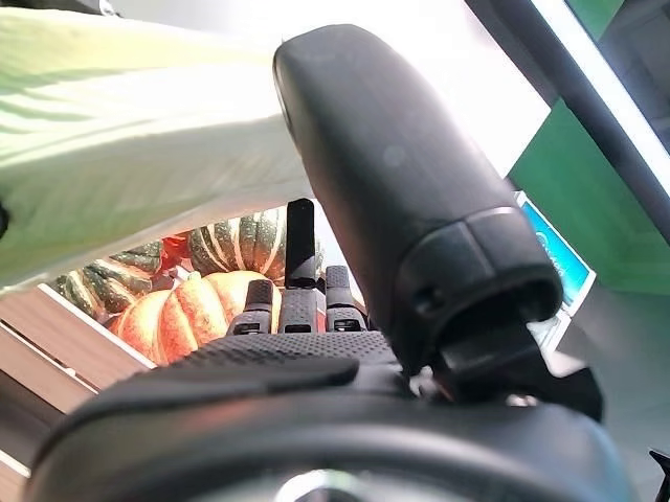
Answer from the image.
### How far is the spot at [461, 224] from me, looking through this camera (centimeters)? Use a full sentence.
The distance from the camera to the spot at [461, 224] is 5.3 cm.

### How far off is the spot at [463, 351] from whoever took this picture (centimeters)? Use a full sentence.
The picture puts the spot at [463, 351] at a depth of 5.3 cm.

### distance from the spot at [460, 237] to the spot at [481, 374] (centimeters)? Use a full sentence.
The real-world distance between the spot at [460, 237] and the spot at [481, 374] is approximately 2.3 cm.

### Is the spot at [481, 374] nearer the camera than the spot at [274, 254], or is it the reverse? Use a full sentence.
When the spot at [481, 374] and the spot at [274, 254] are compared by distance to the camera, the closer is the spot at [481, 374].

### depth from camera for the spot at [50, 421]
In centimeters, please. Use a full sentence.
The distance between the lens and the spot at [50, 421] is 34.2 cm.

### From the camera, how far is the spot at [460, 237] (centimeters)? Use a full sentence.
In this image, the depth of the spot at [460, 237] is roughly 5.2 cm.

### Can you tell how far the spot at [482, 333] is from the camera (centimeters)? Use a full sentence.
The camera sees the spot at [482, 333] at a depth of 5.4 cm.

